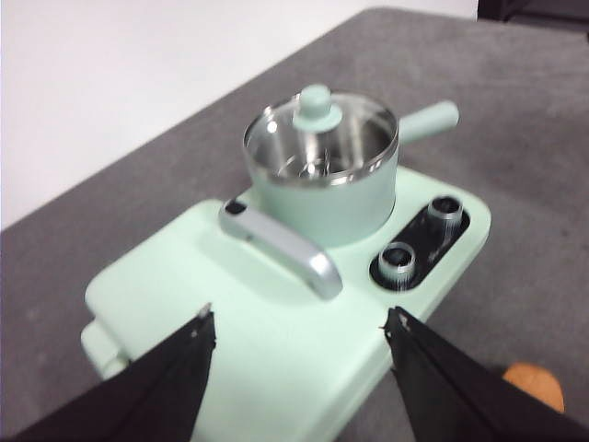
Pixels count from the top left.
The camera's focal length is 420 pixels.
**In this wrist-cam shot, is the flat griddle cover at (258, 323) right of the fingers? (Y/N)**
N

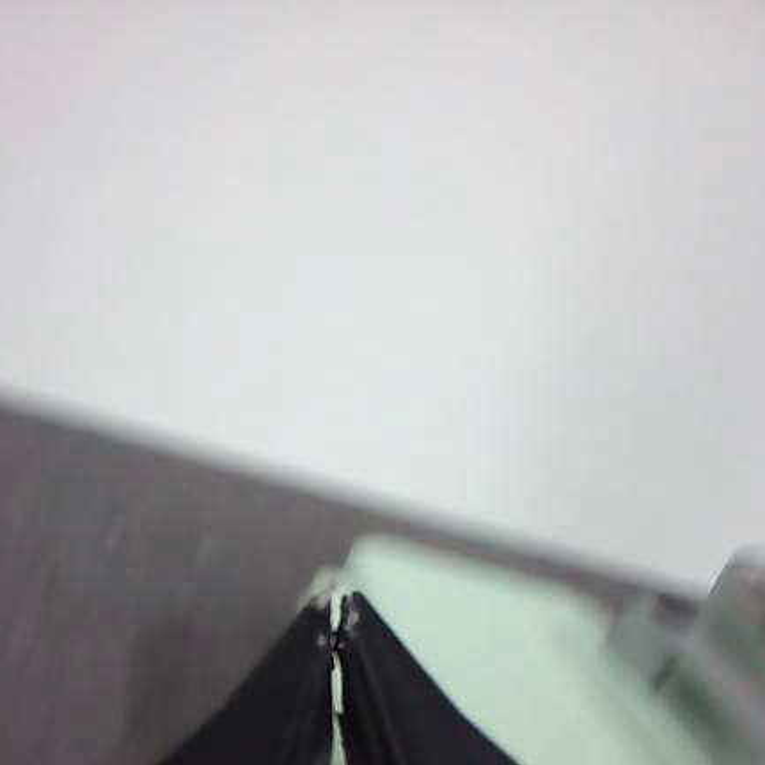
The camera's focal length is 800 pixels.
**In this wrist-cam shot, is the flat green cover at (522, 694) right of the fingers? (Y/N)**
Y

